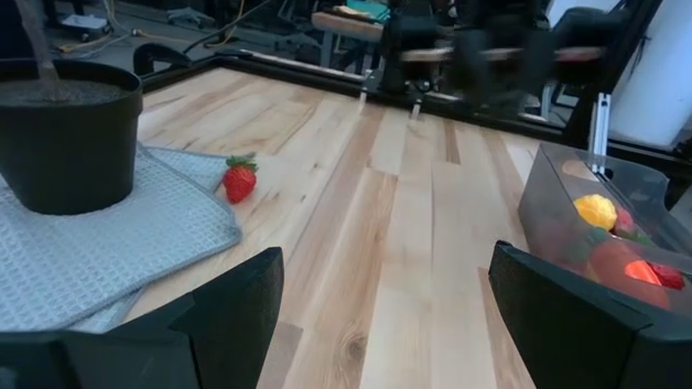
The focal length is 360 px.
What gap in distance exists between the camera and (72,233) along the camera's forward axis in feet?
0.922

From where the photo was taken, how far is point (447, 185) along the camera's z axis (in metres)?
0.472

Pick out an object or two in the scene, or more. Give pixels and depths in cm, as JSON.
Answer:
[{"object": "loose strawberry", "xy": [239, 180], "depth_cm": 36.2}, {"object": "cloth", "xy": [95, 239], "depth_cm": 28.0}]

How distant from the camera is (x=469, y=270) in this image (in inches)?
13.09

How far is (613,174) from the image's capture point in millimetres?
417

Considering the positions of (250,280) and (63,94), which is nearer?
(250,280)

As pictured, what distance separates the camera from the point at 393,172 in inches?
18.92

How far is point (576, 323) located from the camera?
0.069m

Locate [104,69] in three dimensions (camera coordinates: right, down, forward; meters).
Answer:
(-0.224, -0.115, 0.332)

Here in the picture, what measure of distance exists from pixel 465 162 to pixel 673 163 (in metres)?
0.471

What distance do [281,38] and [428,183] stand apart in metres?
4.633

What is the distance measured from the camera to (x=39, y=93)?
0.295 meters

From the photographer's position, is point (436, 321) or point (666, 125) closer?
point (436, 321)

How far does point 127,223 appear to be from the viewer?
302mm

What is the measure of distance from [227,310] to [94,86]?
1.129 feet

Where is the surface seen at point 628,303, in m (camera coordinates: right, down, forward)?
(0.054, 0.021, 0.066)

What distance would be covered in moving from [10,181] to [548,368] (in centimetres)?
37.1

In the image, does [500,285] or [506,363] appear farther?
[506,363]
